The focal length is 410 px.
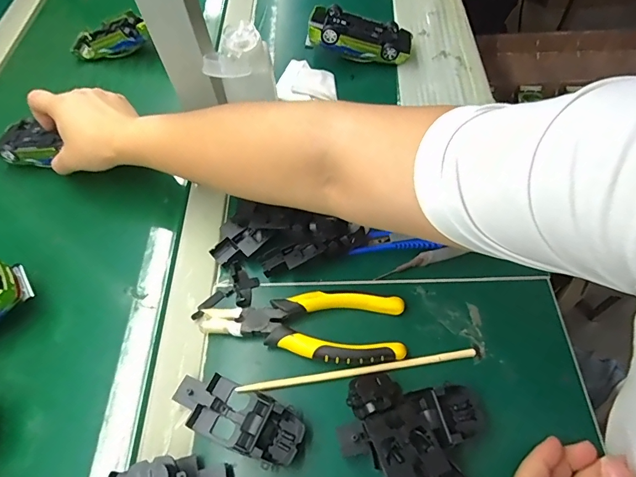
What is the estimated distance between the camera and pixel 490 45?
833 millimetres

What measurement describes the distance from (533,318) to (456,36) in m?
0.38

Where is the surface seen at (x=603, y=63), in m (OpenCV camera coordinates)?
(0.597, -0.365, 0.858)

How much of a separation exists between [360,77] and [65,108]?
32.7cm

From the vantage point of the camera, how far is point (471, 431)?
288mm

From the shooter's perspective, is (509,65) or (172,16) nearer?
(172,16)

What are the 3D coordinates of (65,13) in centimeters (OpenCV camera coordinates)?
(-37.3, -33.3, 60.9)

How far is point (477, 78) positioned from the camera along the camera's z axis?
49.9 centimetres

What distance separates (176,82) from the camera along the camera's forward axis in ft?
1.29

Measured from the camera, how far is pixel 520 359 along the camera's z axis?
1.081 feet

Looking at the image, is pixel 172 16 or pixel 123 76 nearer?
pixel 172 16

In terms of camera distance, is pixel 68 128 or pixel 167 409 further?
pixel 68 128

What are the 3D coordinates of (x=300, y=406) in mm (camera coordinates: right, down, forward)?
(-14, 130, 320)

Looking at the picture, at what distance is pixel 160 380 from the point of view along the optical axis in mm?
334

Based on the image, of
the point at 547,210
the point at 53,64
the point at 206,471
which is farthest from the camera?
the point at 53,64

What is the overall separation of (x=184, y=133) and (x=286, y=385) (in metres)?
0.22

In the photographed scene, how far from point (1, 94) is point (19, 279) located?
32.2 centimetres

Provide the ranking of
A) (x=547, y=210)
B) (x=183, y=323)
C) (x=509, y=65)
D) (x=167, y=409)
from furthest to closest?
(x=509, y=65)
(x=183, y=323)
(x=167, y=409)
(x=547, y=210)

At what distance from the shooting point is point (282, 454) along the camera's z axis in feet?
0.97

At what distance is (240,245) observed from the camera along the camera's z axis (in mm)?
373

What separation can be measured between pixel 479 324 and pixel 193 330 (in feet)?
0.80

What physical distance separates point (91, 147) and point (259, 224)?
17.9 centimetres

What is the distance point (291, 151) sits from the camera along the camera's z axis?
10.98 inches
